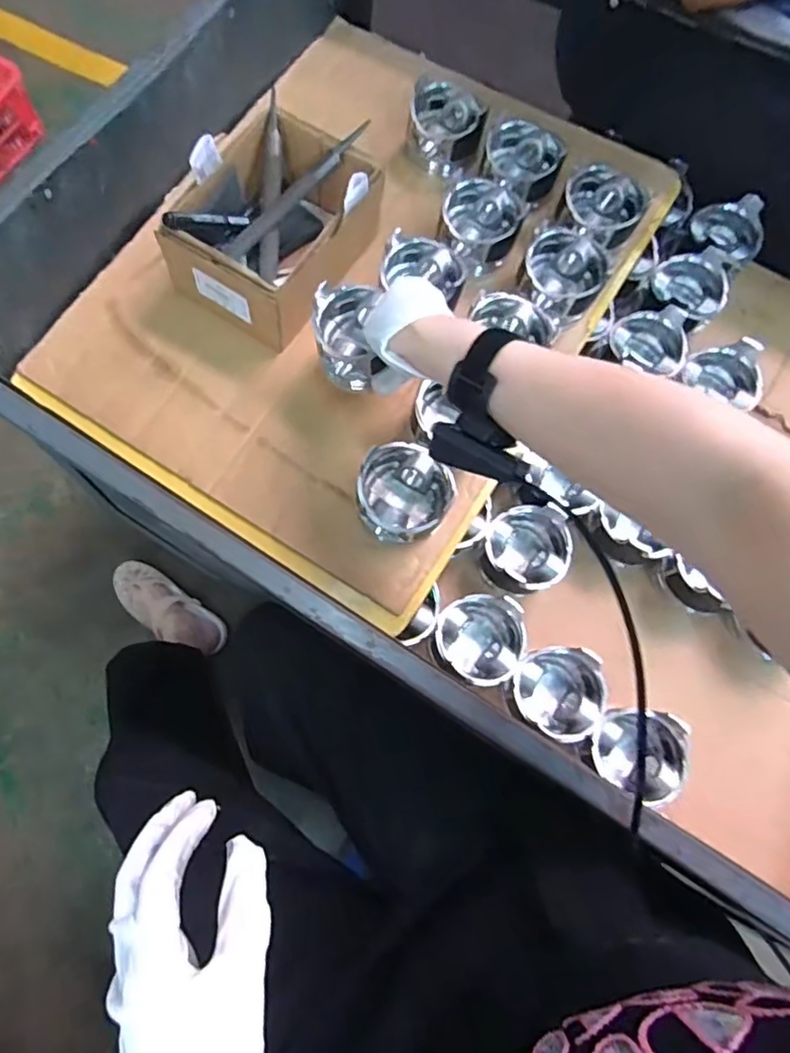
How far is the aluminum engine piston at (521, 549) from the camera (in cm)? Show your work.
Edges: (481, 549), (574, 549)
True size ≈ 9.9 cm
Size in the image = 574 − 481 = 93 px
Focal length ≈ 590 px
Depth = focal length × true size / size in the image = 590 × 9.9 / 93 = 62.8 cm
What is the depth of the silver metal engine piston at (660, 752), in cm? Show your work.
Edges: (652, 710), (653, 808)
True size ≈ 9.3 cm
Size in the image = √((653 − 652)² + (808 − 710)²) = 98 px
Depth = focal length × true size / size in the image = 590 × 9.3 / 98 = 56.0 cm
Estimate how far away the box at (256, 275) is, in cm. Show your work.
Edges: (369, 120), (215, 313)
True size ≈ 26.1 cm
Size in the image = √((369 − 215)² + (313 − 120)²) = 247 px
Depth = focal length × true size / size in the image = 590 × 26.1 / 247 = 62.3 cm
